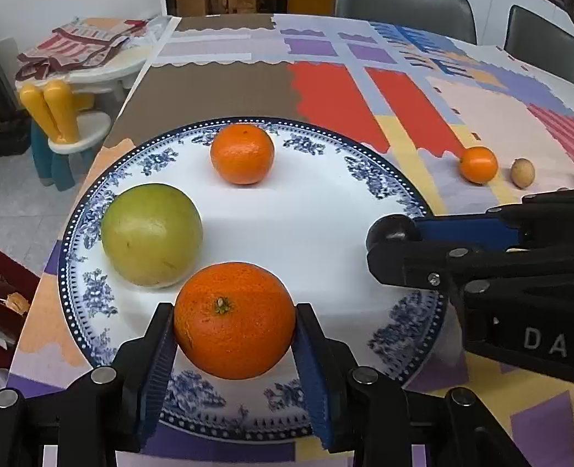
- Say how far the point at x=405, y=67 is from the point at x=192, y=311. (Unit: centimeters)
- about 43.4 cm
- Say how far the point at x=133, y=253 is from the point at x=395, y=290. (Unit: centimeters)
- about 12.8 cm
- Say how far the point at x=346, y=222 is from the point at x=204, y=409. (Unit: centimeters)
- about 13.1 cm
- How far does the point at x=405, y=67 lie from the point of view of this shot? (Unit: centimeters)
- about 40.0 cm
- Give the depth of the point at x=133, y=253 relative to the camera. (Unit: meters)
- about 0.132 m
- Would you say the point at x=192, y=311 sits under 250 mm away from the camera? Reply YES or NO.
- YES
